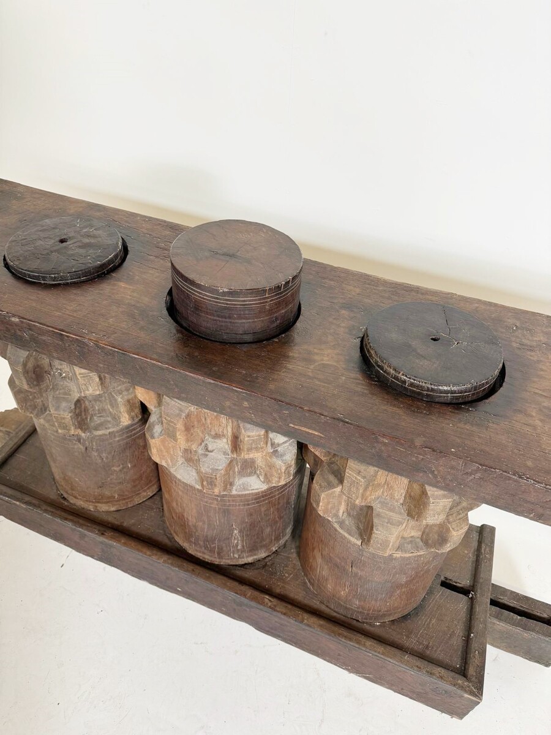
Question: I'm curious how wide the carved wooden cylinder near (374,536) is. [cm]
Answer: ~21.6 cm

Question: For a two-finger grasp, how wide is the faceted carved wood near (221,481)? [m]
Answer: ~0.207 m

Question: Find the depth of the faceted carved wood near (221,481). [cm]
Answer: ~120.1 cm

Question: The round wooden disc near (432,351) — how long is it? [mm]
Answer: ~172 mm

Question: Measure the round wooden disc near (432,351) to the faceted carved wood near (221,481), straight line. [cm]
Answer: ~35.8 cm

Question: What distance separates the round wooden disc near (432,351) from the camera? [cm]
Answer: ~104.3 cm

